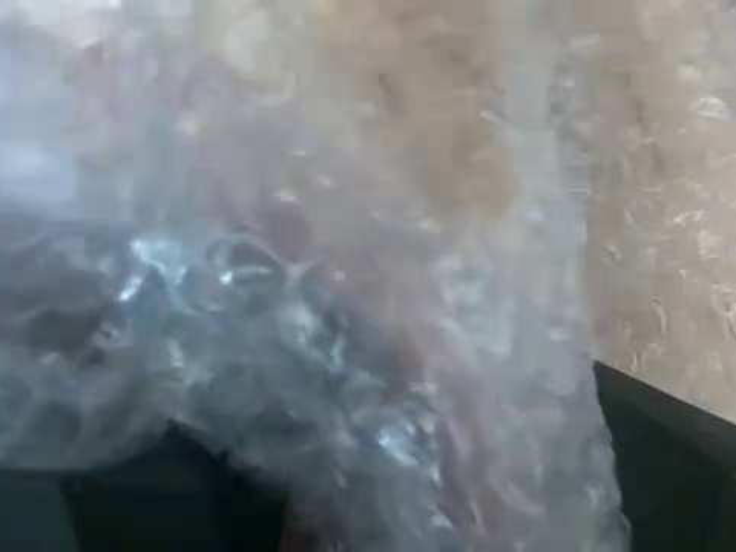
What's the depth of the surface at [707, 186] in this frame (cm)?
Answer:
~13.3 centimetres.
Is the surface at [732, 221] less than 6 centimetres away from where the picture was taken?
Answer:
No.
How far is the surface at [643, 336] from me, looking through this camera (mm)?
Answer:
~127 millimetres.
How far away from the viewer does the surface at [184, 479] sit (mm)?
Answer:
~53 millimetres.
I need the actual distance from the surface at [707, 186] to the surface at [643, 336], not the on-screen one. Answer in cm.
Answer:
~4.6 centimetres.
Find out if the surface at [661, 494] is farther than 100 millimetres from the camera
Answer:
No.
